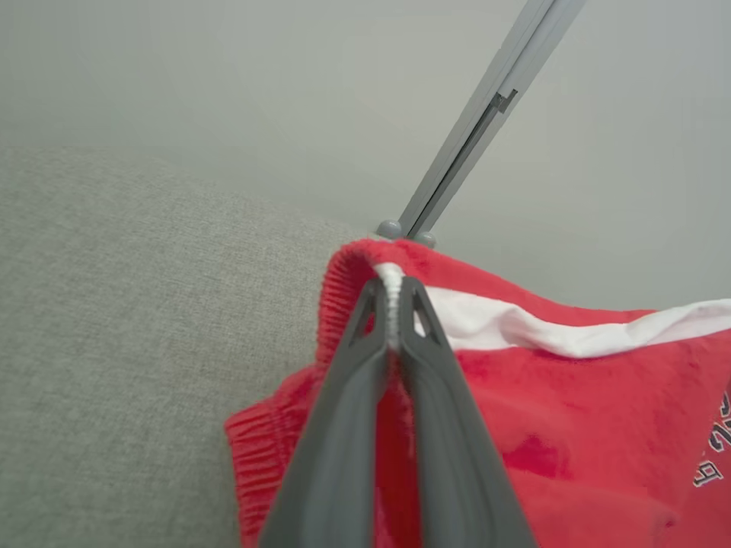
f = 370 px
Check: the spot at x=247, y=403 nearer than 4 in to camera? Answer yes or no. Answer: no
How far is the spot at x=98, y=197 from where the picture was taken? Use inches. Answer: ~8.8 in
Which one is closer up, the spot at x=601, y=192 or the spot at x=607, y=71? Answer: the spot at x=607, y=71
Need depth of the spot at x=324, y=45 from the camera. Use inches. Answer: ~18.3 in
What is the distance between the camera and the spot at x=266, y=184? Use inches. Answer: ~23.1 in
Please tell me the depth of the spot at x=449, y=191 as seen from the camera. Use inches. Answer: ~24.0 in
